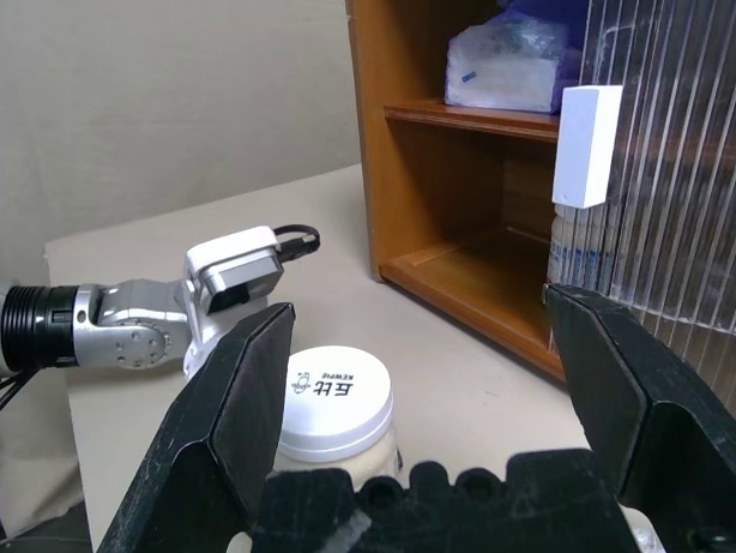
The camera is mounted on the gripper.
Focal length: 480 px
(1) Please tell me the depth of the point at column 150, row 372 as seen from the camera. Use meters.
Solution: Relative to the camera, the point at column 150, row 372 sits at a depth of 0.317 m.
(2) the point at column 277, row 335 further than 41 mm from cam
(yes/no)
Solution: yes
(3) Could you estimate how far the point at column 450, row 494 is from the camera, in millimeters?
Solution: Looking through the camera, the point at column 450, row 494 is about 60 mm away.
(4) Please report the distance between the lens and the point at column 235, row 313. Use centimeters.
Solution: From the lens, the point at column 235, row 313 is about 24.7 cm away.
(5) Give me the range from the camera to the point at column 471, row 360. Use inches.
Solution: The point at column 471, row 360 lies at roughly 13.0 in from the camera.
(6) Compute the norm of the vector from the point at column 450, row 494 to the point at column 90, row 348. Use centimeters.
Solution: Between the point at column 450, row 494 and the point at column 90, row 348, the distance is 29.7 cm.
